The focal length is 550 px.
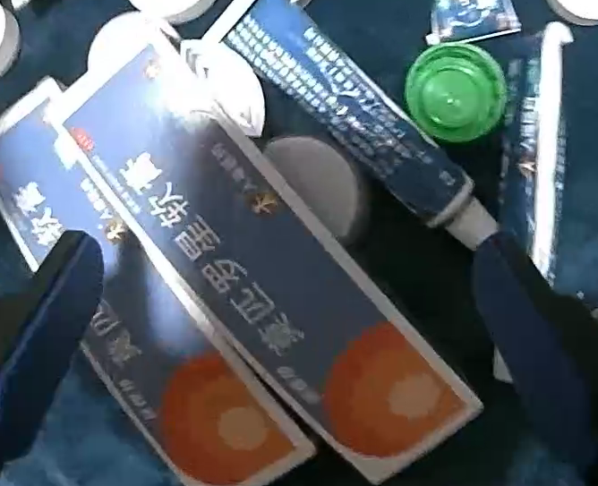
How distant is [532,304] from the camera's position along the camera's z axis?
0.09m

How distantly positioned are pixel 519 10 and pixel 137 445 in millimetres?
181

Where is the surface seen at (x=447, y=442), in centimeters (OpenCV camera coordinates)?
(4.4, 6.2, 15.6)

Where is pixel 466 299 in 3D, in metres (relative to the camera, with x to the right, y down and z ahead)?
(0.048, 0.018, 0.155)

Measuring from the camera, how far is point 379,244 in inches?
6.13

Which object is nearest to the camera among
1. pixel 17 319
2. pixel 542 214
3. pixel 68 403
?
pixel 17 319

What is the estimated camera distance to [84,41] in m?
0.16

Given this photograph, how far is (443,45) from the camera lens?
14.4cm

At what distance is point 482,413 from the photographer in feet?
0.51

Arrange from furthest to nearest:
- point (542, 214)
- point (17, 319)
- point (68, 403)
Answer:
point (68, 403) > point (542, 214) > point (17, 319)

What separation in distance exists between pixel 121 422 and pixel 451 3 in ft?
0.54

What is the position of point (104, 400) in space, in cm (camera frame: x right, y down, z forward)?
(-6.0, 5.2, 16.4)

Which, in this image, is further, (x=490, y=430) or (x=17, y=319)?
(x=490, y=430)

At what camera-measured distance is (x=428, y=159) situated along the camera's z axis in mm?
147

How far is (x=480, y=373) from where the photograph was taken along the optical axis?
15.5 centimetres

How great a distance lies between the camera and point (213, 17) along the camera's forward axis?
6.10 inches

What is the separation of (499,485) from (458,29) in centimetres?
14.0

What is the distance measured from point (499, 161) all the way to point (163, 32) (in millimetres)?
105

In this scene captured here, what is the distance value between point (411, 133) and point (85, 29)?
10.9 cm

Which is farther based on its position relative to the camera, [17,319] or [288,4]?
[288,4]

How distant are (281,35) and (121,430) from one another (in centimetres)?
13.1

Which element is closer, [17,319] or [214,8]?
[17,319]

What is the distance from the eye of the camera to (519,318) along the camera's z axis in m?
0.09
